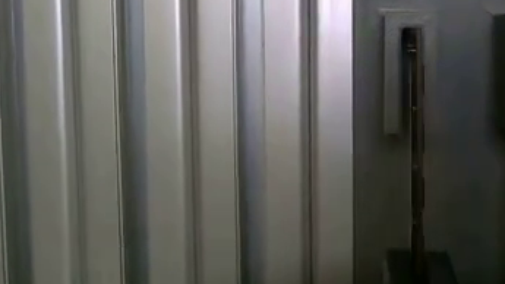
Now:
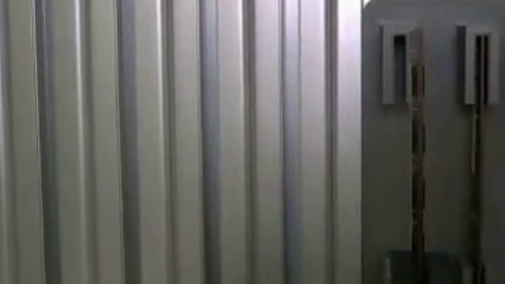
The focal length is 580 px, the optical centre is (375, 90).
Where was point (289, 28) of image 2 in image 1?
[248, 11]
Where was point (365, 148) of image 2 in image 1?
[358, 194]
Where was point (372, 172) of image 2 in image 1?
[369, 228]
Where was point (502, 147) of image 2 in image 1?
out of view
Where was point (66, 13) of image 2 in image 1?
out of view
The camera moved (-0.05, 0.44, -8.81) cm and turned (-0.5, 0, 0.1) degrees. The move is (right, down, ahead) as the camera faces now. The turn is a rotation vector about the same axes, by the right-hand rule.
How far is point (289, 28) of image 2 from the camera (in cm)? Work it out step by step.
Same point in image 1: (248, 11)
Lens distortion: small
With the camera's turn undone = (248, 11) rotated by (0.5, 0, -0.1) degrees = (248, 6)
Shift in x = 248 - 289 = -41 px
Pixels from centre = 248 - 375 = -127 px
Depth = (focal length · move right - pixels from centre · move ahead) / shift = (580 · (-0.05) - (-127) · (-8.81)) / (-41) = (-29 - 1118.87) / (-41) = -1147.87 / (-41) = 28.0 cm
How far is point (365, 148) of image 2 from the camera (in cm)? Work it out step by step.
Same point in image 1: (358, 194)
Lens distortion: small
With the camera's turn undone = (358, 194) rotated by (0.5, 0, -0.1) degrees = (358, 189)
Shift in y = 189 - 148 = 41 px
Pixels from centre = 189 - 90 = 99 px
Depth = (focal length · move down - pixels from centre · move ahead) / shift = (580 · 0.44 - 99 · (-8.81)) / 41 = (255.2 - (-872.19)) / 41 = 1127.39 / 41 = 27.5 cm
